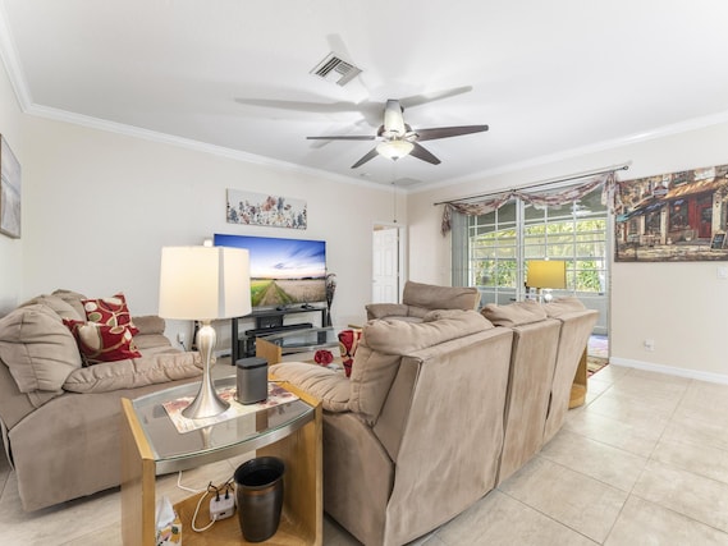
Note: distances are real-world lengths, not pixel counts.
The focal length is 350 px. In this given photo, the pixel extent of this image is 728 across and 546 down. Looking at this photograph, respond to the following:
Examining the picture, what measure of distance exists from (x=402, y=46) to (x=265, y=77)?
109 centimetres

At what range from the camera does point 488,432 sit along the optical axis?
5.09 ft

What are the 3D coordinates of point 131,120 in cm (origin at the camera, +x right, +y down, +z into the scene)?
(-233, -152, 345)

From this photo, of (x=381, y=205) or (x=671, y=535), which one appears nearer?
(x=671, y=535)

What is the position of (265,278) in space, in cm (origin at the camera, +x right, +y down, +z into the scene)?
(-127, 7, 447)

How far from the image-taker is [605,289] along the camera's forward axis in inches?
167

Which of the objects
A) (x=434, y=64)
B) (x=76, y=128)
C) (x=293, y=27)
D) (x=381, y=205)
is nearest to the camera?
(x=293, y=27)

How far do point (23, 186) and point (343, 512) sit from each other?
12.7 feet

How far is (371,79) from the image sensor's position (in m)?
2.74

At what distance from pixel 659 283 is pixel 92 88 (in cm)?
573

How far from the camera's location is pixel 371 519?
4.20 feet

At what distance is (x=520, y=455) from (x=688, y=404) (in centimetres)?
214

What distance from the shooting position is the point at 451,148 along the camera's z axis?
14.2 feet

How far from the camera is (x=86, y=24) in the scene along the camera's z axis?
2131mm

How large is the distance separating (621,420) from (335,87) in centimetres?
337

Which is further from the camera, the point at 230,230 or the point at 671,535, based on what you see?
the point at 230,230

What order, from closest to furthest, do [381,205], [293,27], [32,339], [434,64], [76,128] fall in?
[32,339], [293,27], [434,64], [76,128], [381,205]

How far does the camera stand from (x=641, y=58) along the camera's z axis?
8.27 feet

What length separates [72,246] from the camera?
334 cm

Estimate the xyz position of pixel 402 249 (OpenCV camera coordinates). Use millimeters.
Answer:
(699, -422, 6431)

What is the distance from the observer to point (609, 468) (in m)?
1.98

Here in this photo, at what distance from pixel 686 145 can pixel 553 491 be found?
3.85 meters

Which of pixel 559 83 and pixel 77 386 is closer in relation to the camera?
pixel 77 386
